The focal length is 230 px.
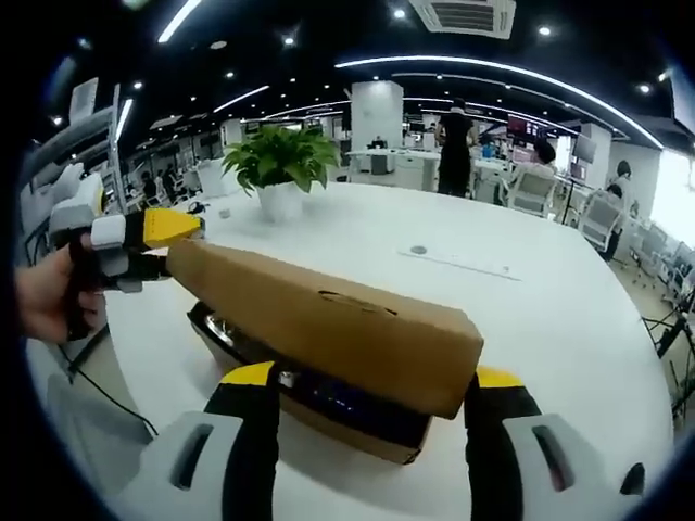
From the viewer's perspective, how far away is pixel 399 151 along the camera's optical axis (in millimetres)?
3297

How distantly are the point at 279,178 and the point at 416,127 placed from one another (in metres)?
6.341

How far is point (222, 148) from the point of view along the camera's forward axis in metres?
5.128

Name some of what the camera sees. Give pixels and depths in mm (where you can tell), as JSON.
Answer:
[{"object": "brown cardboard shoe box", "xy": [326, 335], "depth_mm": 97}, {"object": "green plant", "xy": [280, 163], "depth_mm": 568}, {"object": "big white table", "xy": [565, 326]}]

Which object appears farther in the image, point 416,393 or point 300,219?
point 300,219

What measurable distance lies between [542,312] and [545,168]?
209.7 centimetres

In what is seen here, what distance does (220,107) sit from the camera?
3965mm

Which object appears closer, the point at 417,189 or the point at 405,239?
the point at 405,239

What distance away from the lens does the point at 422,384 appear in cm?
8.1

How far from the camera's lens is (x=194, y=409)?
184 mm

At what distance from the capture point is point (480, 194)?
266.8 centimetres

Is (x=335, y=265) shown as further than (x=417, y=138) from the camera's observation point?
No

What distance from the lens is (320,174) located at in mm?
684

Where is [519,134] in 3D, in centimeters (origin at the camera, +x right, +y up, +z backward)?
(209.7, 178.3, -219.9)

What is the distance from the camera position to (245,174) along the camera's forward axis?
605 millimetres

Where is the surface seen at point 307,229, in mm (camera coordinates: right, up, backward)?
(-162, 101, -631)

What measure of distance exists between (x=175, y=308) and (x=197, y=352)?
15.1 cm

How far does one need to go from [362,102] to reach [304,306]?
595.7 cm
